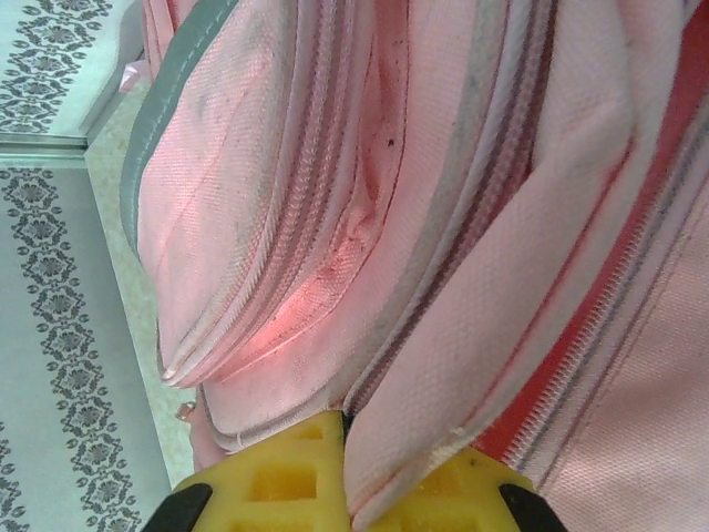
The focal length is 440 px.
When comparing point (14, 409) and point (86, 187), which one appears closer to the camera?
point (14, 409)

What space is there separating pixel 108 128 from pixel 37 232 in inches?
8.54

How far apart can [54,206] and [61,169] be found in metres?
0.066

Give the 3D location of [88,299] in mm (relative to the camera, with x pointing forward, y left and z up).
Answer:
(697, 430, -47)

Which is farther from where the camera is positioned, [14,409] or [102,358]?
[102,358]

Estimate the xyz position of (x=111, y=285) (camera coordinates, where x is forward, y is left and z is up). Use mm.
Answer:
(725, 408, -24)

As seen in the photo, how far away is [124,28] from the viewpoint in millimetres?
483

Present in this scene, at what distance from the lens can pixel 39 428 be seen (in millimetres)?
622

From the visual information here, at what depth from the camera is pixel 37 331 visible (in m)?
0.642

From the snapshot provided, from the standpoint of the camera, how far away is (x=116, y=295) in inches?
28.64

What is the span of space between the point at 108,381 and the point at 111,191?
0.304 m

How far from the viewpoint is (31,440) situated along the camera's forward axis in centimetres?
61.4

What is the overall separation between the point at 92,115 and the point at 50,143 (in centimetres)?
11.7

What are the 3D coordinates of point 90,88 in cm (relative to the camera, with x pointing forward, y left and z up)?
(57.5, 35.3, 24.3)

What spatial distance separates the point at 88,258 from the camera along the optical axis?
2.323 ft

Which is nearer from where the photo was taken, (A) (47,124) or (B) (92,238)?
(A) (47,124)

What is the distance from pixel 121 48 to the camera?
1.685 feet

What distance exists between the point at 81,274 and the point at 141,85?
13.74 inches

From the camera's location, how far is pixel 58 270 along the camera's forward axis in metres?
0.676

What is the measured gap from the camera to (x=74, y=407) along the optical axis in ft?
2.153

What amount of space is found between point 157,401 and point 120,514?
0.654 ft
